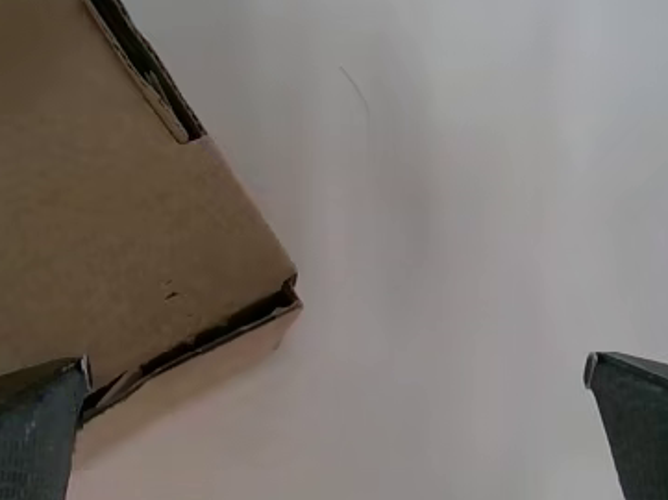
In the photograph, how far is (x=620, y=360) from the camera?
3.74 inches

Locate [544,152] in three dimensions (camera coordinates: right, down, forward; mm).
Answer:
(51, -23, 182)

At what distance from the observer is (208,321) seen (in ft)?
0.360

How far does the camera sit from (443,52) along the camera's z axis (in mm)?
193

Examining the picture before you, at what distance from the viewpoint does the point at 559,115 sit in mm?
187

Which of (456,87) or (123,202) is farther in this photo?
(456,87)

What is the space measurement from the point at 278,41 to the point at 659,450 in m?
0.141

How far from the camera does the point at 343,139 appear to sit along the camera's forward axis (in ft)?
0.590

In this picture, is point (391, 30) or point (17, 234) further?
point (391, 30)

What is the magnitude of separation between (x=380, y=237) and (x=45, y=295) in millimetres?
81

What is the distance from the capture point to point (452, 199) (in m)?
0.175

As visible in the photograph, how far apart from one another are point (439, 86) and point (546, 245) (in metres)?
0.049

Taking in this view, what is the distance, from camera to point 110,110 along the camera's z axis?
0.401 feet

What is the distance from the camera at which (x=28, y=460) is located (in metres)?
0.075

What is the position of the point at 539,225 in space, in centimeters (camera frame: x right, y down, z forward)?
(4.8, -0.6, 17.3)

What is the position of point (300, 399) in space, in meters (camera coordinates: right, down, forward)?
(-0.007, 0.030, 0.144)

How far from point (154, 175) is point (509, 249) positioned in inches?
3.43

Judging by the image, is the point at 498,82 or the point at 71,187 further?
the point at 498,82

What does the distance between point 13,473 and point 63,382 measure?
0.021 metres

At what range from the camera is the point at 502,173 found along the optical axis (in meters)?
0.179

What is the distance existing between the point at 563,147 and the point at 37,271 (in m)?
0.128
